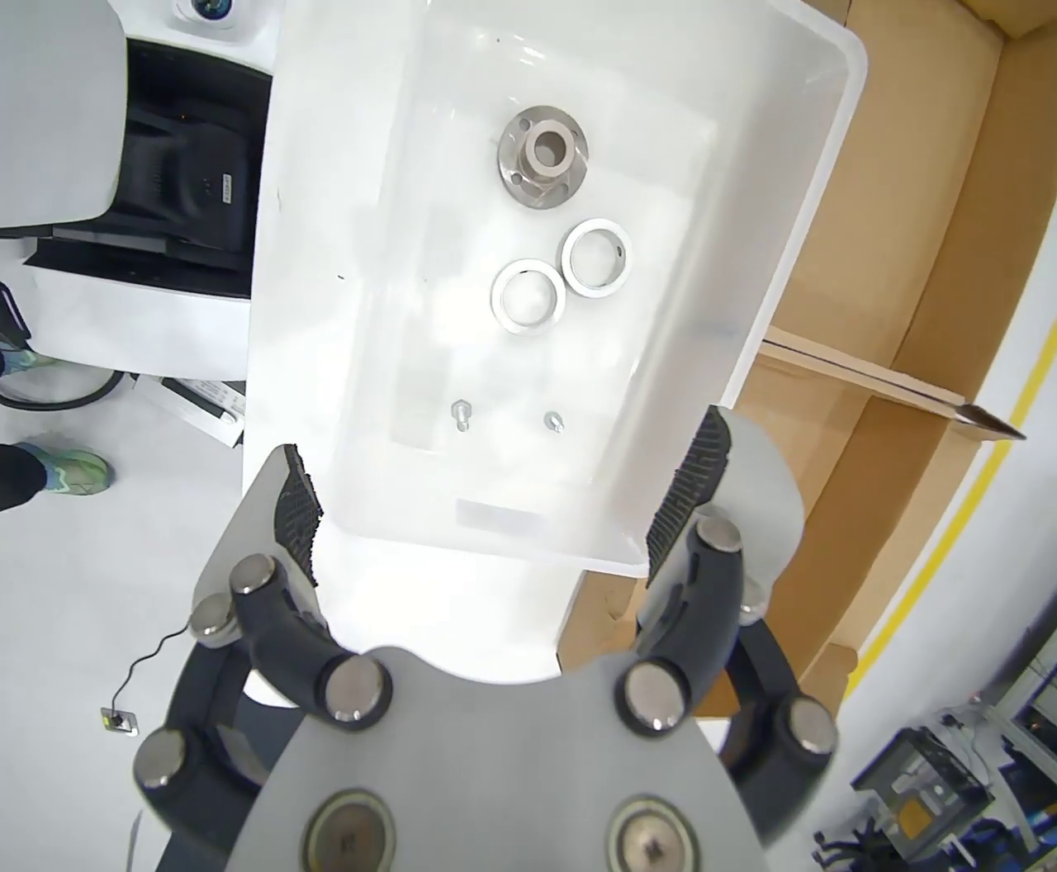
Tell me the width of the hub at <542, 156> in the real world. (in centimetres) 5.6cm
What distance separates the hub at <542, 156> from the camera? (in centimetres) 23.3cm
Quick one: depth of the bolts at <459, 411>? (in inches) 11.5in
